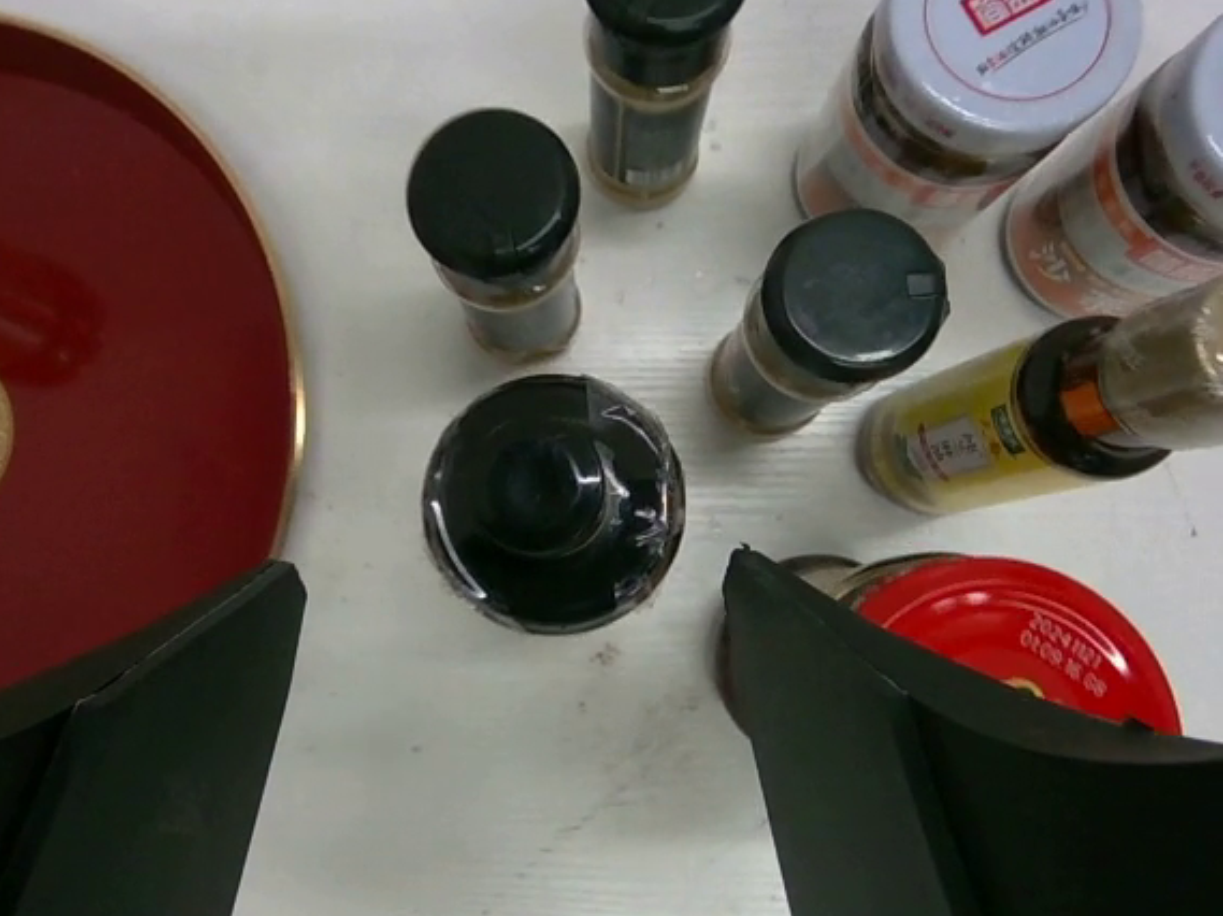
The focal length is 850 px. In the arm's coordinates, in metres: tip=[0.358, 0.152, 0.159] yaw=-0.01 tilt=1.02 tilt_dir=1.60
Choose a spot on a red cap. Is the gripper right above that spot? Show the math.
Red cap: at (1019, 622)
Where the gripper would land: (521, 579)
Offset right in the image ≈ 0.090 m
Offset up in the image ≈ -0.009 m
Image right, in the arm's axes = (cos(yaw), sin(yaw)) = (cos(-0.01), sin(-0.01)) = (1.000, -0.010)
Image up, in the arm's axes = (-sin(yaw), cos(yaw)) = (0.010, 1.000)
Move = offset right × image right + offset up × image up = 0.090 × (1.000, -0.010) + (-0.009) × (0.010, 1.000) = (0.090, -0.010) m
New position = tip + move = (0.358, 0.152) + (0.090, -0.010) = (0.448, 0.142) m
Length of the move = √(0.090² + (-0.010)²) = 0.091 m
Lined up (within 0.02 m)? 0.091 ≥ 0.02, so no
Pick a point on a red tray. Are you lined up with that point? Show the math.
Red tray: at (78, 411)
Where the gripper would land: (521, 579)
Offset right in the image ≈ -0.169 m
Offset up in the image ≈ 0.063 m
Image right, in the arm's axes = (cos(yaw), sin(yaw)) = (cos(-0.01), sin(-0.01)) = (1.000, -0.010)
Image up, in the arm's axes = (-sin(yaw), cos(yaw)) = (0.010, 1.000)
Move = offset right × image right + offset up × image up = -0.169 × (1.000, -0.010) + 0.063 × (0.010, 1.000) = (-0.168, 0.065) m
New position = tip + move = (0.358, 0.152) + (-0.168, 0.065) = (0.190, 0.217) m
Length of the move = √((-0.168)² + 0.065²) = 0.180 m
Lined up (within 0.02 m)? 0.180 ≥ 0.02, so no
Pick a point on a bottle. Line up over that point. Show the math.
Bottle: at (996, 46)
Where the gripper would land: (521, 579)
Offset right in the image ≈ 0.115 m
Offset up in the image ≈ 0.127 m
Image right, in the arm's axes = (cos(yaw), sin(yaw)) = (cos(-0.01), sin(-0.01)) = (1.000, -0.010)
Image up, in the arm's axes = (-sin(yaw), cos(yaw)) = (0.010, 1.000)
Move = offset right × image right + offset up × image up = 0.115 × (1.000, -0.010) + 0.127 × (0.010, 1.000) = (0.116, 0.126) m
New position = tip + move = (0.358, 0.152) + (0.116, 0.126) = (0.474, 0.278) m
Length of the move = √(0.116² + 0.126²) = 0.171 m
Lined up to begin with (within 0.02 m)? 0.171 ≥ 0.02, so no
